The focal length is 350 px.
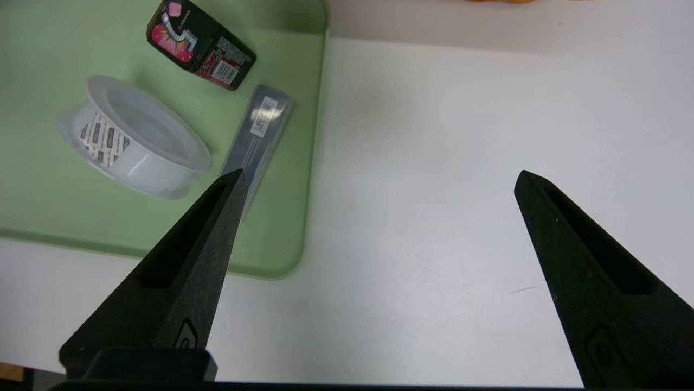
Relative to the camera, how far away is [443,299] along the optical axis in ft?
1.057

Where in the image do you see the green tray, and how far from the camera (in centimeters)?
[43,212], 35.5 centimeters

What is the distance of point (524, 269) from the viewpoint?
1.027 feet

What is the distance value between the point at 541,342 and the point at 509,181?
150mm

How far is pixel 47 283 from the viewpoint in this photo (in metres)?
0.363

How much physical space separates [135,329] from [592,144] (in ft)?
1.151

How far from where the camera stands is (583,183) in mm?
303

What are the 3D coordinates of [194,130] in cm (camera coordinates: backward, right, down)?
(-33.2, -14.7, -6.4)

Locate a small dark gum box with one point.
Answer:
(201, 44)

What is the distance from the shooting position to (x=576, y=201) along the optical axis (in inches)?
12.01

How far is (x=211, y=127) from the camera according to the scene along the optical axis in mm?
330

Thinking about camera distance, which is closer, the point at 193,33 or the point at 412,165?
the point at 193,33

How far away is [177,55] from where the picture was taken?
9.68 inches

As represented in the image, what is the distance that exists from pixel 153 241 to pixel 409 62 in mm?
298

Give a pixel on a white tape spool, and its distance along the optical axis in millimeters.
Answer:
(133, 143), 240 millimeters

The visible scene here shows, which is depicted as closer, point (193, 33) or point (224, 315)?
point (193, 33)

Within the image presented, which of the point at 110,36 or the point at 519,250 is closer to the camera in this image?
the point at 519,250

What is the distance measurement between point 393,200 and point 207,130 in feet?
0.611

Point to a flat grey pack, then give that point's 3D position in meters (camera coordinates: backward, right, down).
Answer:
[259,135], at (-0.312, -0.080, -0.055)

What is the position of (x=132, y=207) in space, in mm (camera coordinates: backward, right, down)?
(-345, -215, 10)

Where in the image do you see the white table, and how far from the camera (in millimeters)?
(461, 135), 311 millimeters

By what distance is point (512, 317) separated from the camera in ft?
1.040
